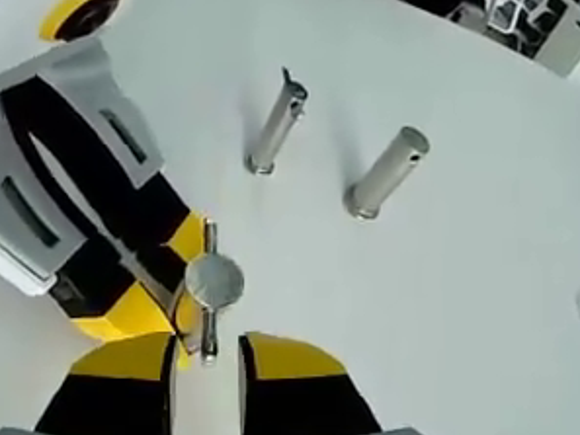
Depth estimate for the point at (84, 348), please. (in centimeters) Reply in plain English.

The point at (84, 348) sits 15.6cm from the camera.

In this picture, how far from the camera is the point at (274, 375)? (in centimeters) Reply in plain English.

From where the picture was taken, the point at (274, 375) is about 9.3cm away.

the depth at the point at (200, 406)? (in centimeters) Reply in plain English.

From where the picture was taken, the point at (200, 406) is about 16.5cm away.

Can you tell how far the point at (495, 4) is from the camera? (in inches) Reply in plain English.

The distance between the lens and the point at (495, 4) is 77.3in.

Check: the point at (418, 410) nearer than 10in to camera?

Yes.

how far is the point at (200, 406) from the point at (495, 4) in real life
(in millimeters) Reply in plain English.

The real-world distance between the point at (495, 4) and the point at (200, 406) is approximately 2531mm.

